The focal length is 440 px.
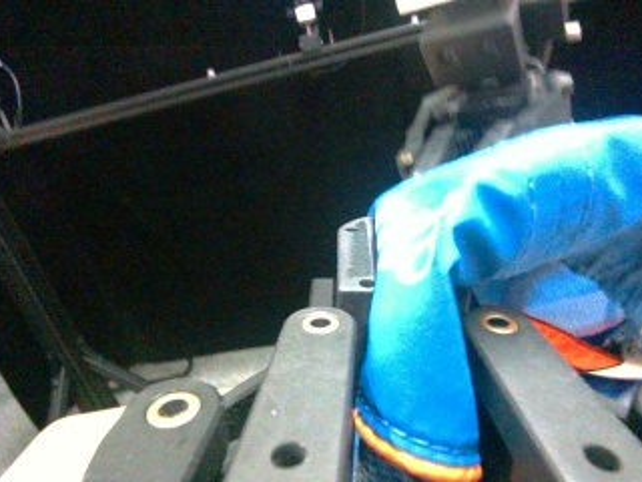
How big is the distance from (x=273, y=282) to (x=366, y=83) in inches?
25.25

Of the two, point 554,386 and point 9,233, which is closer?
point 554,386

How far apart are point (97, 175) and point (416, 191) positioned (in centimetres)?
136.9

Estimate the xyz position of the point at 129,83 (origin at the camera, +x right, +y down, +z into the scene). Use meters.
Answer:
(-0.510, -0.421, 1.187)

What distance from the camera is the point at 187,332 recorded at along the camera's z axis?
4.842ft

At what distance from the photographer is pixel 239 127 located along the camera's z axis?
1175 mm

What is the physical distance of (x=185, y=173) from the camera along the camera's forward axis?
4.090 feet

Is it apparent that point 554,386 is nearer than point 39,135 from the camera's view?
Yes

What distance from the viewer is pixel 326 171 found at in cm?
119.5

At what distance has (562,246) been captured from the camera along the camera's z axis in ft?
0.267

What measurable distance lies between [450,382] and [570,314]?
0.054 metres

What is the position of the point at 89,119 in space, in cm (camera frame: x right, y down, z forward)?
(-56.6, -29.7, 109.1)

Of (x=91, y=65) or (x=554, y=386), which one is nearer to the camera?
(x=554, y=386)

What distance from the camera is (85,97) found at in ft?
3.988

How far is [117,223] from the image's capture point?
4.385 ft

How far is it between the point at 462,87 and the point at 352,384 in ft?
0.604

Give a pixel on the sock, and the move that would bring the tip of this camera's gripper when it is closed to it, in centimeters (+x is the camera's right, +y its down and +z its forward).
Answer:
(558, 211), offset (2.7, -1.3, -3.7)

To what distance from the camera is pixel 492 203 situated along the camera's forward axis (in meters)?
0.074
